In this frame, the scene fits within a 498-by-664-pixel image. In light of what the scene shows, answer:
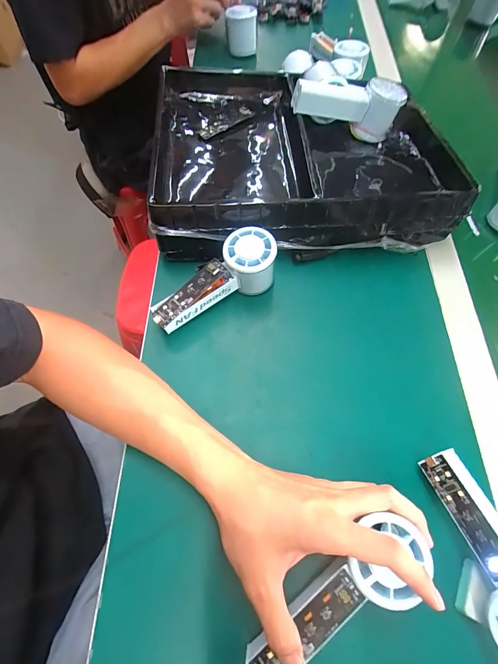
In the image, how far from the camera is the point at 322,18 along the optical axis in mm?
697

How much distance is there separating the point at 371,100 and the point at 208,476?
0.496 meters

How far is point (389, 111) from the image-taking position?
1.417ft

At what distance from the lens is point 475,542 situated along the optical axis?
0.258 metres

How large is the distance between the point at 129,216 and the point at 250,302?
0.720m

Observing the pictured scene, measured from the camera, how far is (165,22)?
59.2cm

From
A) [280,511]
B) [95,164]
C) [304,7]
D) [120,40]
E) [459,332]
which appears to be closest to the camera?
[280,511]

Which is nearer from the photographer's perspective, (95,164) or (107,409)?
(107,409)

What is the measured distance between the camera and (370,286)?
0.391 meters

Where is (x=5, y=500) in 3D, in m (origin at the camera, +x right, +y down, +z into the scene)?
(-0.244, 0.169, 0.320)

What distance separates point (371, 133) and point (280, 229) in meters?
0.237

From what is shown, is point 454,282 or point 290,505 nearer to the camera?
point 290,505

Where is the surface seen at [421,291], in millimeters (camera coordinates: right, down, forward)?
(213, -50, 393)

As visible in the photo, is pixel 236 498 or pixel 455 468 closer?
pixel 236 498

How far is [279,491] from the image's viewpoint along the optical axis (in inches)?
9.54

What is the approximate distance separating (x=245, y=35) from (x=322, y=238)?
50.0cm

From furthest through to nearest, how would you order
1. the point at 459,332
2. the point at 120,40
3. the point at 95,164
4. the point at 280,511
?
1. the point at 95,164
2. the point at 120,40
3. the point at 459,332
4. the point at 280,511

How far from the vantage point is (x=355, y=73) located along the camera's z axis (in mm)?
493

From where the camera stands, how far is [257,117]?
47.3 cm

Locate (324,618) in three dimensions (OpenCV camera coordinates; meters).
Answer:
(0.054, 0.204, 0.227)

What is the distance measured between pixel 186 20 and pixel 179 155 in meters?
0.360

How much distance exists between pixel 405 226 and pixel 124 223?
82.6 centimetres

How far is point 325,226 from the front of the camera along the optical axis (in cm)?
36.8
